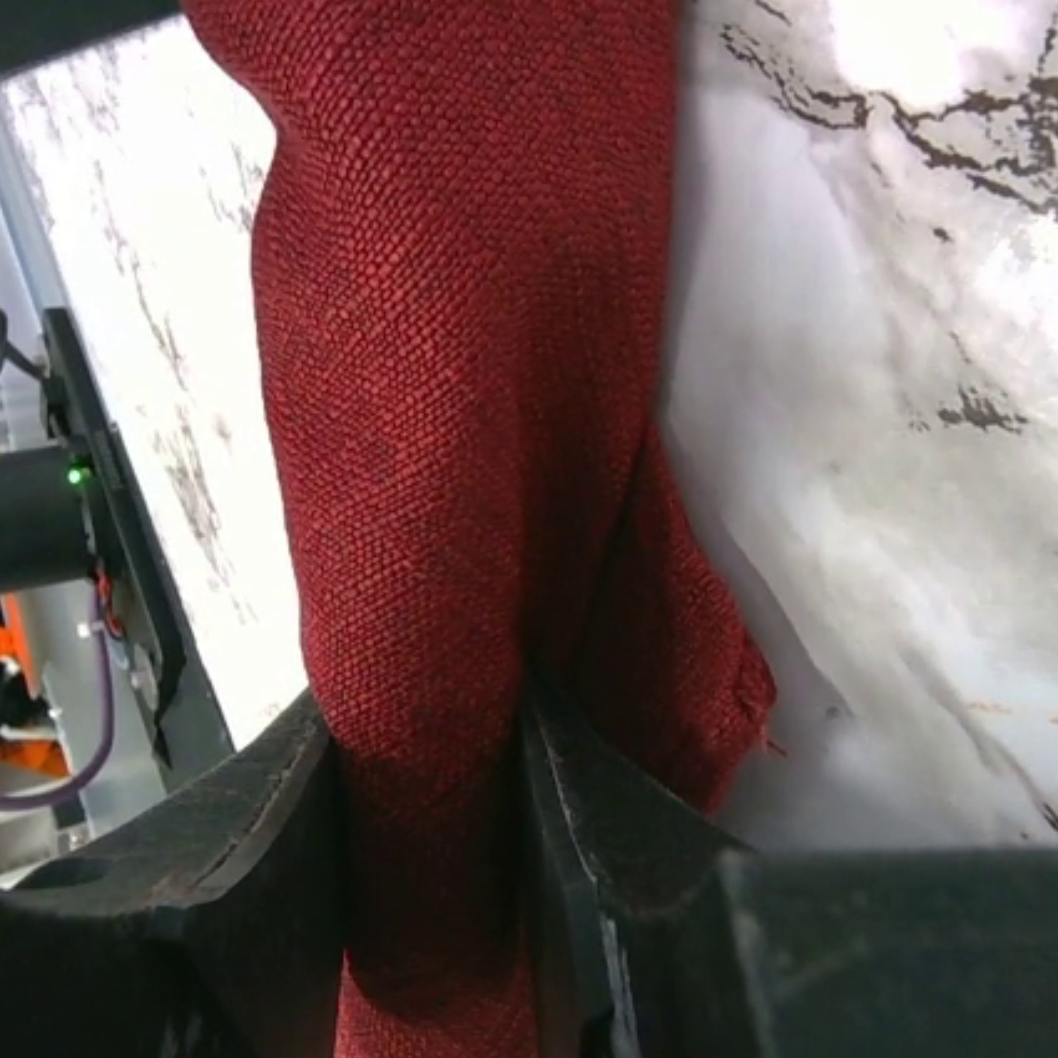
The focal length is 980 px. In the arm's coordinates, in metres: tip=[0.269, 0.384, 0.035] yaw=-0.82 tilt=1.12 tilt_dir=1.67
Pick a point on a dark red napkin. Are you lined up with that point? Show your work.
Dark red napkin: at (461, 225)
Going straight down, the gripper lands at: (544, 654)
Gap right in the picture ≈ 0.035 m (measured parallel to the ground, though from here the point appears left of the landing spot)
Gap up in the picture ≈ 0.066 m
Picture right, in the arm's axes = (cos(yaw), sin(yaw)) = (cos(-0.82), sin(-0.82)) = (0.682, -0.731)
Picture up, in the arm's axes = (-sin(yaw), cos(yaw)) = (0.731, 0.682)
Move = gap right · picture right + gap up · picture up = 0.035 · (0.682, -0.731) + 0.066 · (0.731, 0.682) = (0.072, 0.019) m
Target = tip + move = (0.269, 0.384) + (0.072, 0.019) = (0.341, 0.403) m
Length of the move = √(0.072² + 0.019²) = 0.074 m
Lined up (within 0.02 m)? 0.074 ≥ 0.02, so no
